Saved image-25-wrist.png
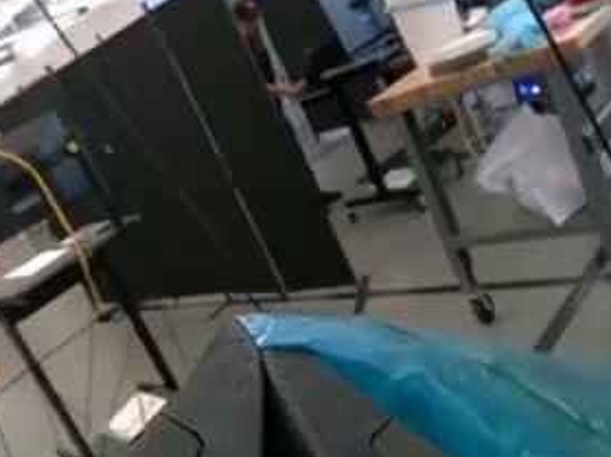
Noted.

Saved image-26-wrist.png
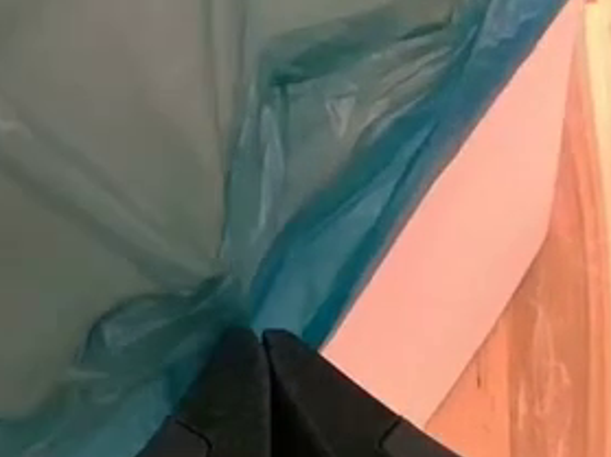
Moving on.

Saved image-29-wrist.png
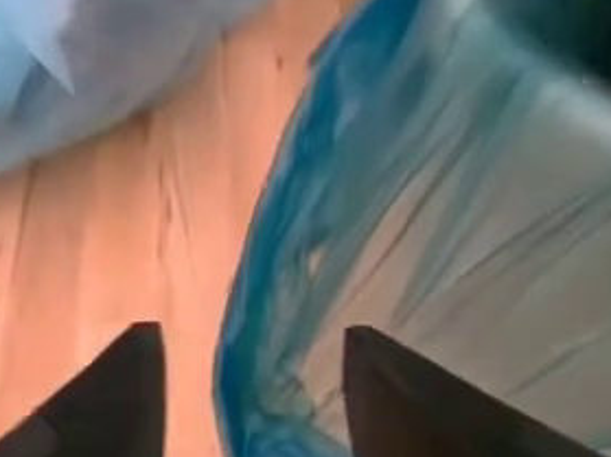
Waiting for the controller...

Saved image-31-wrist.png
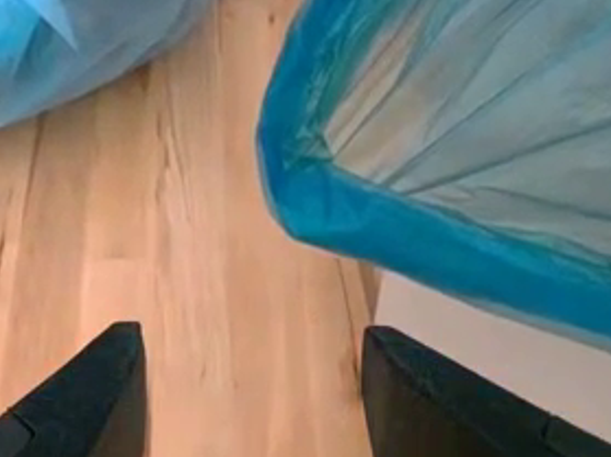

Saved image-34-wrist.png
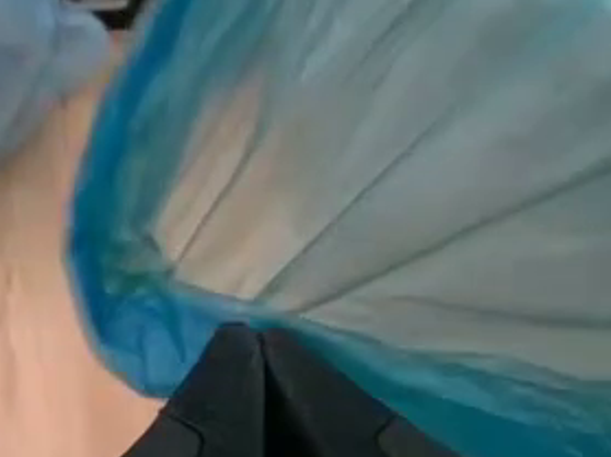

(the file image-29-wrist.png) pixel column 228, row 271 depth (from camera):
0.4 m
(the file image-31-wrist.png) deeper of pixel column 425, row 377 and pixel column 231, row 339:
pixel column 231, row 339
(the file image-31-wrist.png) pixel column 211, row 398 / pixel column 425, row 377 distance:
0.3 m
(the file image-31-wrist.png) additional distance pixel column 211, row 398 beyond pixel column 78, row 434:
0.3 m
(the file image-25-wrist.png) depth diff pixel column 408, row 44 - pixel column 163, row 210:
-1.1 m
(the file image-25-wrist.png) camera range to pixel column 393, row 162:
4.7 m
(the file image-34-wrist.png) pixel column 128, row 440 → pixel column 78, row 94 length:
0.3 m
